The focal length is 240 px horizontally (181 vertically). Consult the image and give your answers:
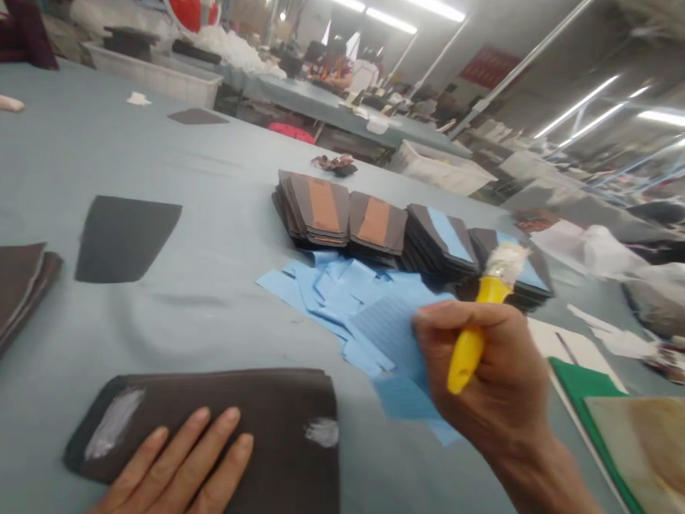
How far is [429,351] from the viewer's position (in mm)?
188

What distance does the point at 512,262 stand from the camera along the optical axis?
0.226 m

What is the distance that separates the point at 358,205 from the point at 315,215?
132 mm

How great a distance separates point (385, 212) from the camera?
0.542m

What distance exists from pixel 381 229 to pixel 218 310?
0.338m

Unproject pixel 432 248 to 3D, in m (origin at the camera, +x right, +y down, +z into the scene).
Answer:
(0.159, -0.021, 0.509)

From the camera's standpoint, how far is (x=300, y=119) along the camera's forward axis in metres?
3.000

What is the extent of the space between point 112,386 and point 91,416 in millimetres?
27

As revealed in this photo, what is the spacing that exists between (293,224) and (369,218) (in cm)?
15.2

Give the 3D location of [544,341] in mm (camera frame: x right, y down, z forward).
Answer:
(372, 216, 580)

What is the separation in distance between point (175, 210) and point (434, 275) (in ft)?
1.624

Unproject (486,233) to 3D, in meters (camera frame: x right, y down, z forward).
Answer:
(0.305, -0.069, 0.638)

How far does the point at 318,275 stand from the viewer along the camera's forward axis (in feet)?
1.342

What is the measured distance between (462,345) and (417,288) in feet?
0.940

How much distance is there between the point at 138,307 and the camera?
234 millimetres

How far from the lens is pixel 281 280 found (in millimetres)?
366

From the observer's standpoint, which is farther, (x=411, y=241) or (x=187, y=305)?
(x=411, y=241)

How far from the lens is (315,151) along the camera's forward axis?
884 mm

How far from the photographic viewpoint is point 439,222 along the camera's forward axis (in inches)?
23.30
